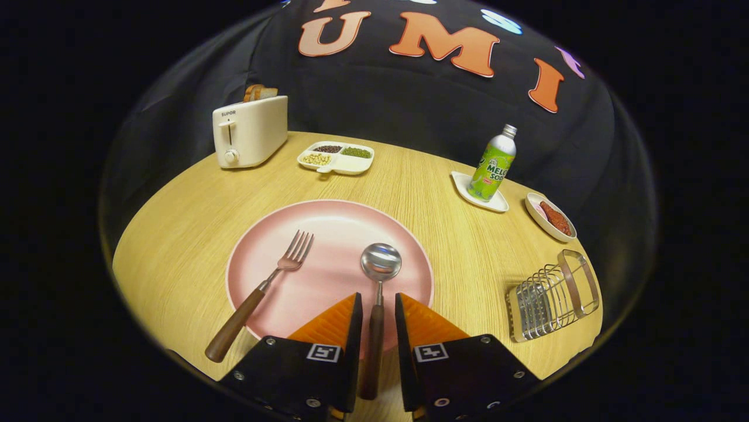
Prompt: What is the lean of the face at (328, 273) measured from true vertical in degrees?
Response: 89

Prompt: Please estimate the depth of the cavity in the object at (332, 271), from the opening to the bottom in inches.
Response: 1

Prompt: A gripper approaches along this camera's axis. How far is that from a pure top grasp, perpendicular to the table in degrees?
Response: 50

